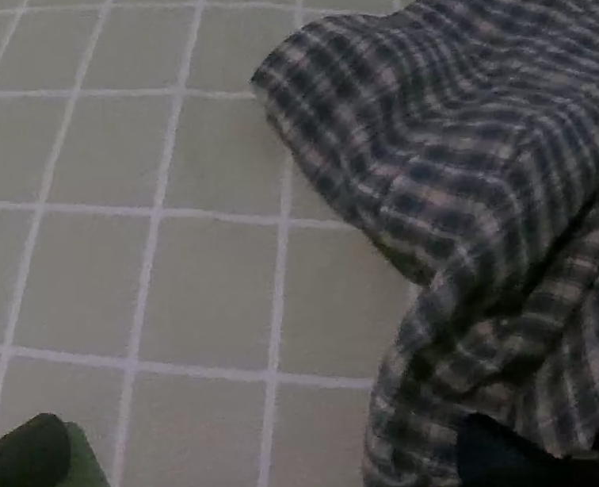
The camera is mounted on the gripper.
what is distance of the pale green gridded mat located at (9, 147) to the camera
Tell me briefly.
Its depth is about 6.9 inches.

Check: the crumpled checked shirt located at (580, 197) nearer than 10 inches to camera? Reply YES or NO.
YES

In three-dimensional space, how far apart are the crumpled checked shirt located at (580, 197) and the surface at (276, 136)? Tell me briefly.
That's roughly 3.7 inches.

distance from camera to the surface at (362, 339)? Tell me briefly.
6.2 inches, roughly.

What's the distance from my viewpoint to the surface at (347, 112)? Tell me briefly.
6.7 inches, roughly.

